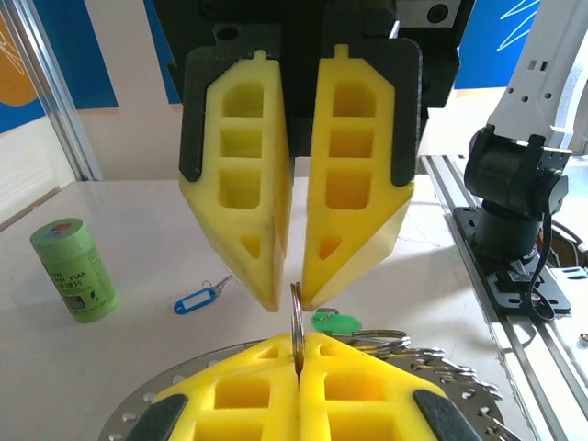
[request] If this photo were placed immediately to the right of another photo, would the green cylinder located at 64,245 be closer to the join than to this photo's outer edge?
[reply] yes
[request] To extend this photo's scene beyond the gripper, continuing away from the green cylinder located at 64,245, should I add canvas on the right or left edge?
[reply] right
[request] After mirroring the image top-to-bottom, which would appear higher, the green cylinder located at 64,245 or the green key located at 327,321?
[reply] the green key
